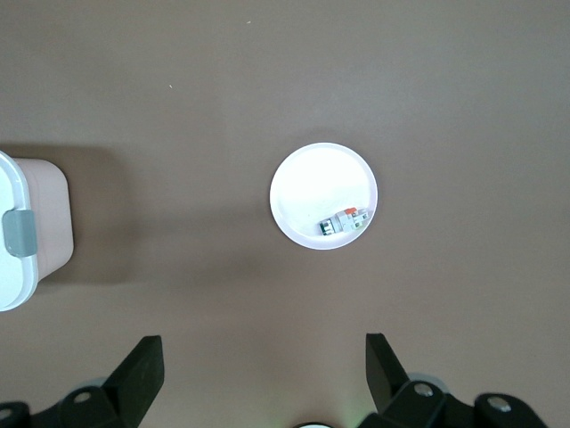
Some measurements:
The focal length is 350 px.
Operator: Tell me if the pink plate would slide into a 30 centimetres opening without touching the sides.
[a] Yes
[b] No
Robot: [a] Yes
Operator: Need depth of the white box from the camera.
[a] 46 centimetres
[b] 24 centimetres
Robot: [a] 46 centimetres
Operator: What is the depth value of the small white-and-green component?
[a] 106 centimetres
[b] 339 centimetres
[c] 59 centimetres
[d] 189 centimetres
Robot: [c] 59 centimetres
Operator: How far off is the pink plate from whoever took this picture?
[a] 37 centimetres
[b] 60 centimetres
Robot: [b] 60 centimetres
